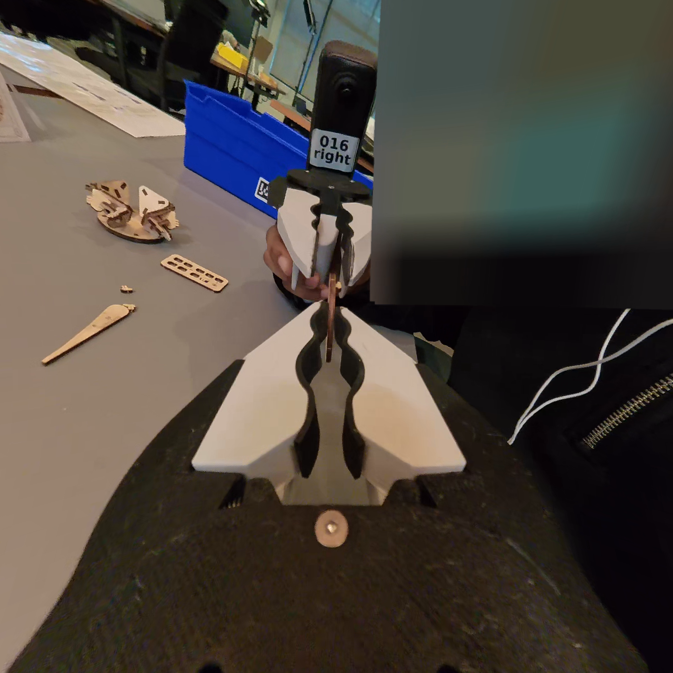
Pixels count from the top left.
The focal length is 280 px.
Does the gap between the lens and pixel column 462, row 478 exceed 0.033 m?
Yes.

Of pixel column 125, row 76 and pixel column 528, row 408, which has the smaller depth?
pixel column 528, row 408

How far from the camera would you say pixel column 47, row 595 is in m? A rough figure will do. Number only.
0.10

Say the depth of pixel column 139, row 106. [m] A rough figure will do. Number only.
0.53

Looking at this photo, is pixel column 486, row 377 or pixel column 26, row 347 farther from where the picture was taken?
pixel column 486, row 377

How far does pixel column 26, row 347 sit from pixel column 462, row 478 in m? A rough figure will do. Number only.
0.21

